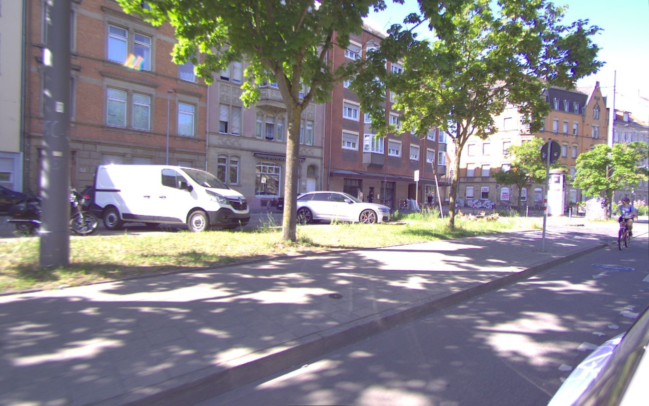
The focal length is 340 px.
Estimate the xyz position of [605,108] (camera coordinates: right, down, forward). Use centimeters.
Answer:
(4667, -1431, 5489)

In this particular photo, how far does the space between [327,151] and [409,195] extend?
1406 centimetres

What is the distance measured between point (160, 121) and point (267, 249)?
17.9 meters

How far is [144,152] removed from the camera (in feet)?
67.8

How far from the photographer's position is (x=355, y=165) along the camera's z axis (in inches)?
1239

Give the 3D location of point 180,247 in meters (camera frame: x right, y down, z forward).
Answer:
(-2.93, 0.98, 7.04)

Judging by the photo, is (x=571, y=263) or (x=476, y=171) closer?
(x=571, y=263)

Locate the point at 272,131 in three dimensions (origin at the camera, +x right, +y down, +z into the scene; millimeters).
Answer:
(-3858, -5246, 26939)

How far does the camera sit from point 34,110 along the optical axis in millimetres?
17212

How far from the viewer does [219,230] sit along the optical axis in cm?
938

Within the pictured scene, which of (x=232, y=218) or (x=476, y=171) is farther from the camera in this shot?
(x=476, y=171)

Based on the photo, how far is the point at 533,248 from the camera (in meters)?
9.20

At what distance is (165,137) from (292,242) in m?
17.5

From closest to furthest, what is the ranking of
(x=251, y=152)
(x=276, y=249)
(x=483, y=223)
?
(x=276, y=249)
(x=483, y=223)
(x=251, y=152)

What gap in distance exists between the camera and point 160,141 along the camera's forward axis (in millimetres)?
21236

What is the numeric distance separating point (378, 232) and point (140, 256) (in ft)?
22.5

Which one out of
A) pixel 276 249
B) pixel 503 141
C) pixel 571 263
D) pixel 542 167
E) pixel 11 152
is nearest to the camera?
pixel 276 249

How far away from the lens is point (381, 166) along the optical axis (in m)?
33.6

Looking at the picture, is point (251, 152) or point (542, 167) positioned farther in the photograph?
point (542, 167)

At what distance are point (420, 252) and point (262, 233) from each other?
375 cm

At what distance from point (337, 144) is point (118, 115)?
664 inches

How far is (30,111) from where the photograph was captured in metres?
17.1

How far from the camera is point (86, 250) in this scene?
19.9ft
